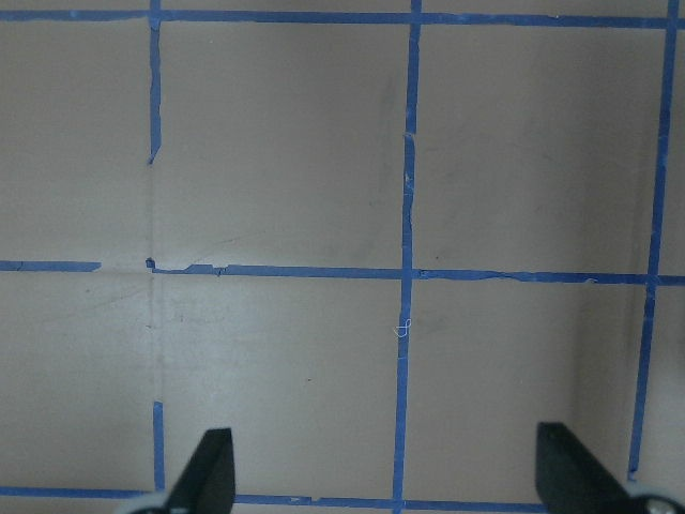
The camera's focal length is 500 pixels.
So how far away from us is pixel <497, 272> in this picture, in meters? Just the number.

0.486

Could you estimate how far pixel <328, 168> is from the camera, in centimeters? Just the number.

47.9

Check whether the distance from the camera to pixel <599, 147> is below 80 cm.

yes

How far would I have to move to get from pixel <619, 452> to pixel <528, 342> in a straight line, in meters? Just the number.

0.150

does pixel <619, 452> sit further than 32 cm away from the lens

yes

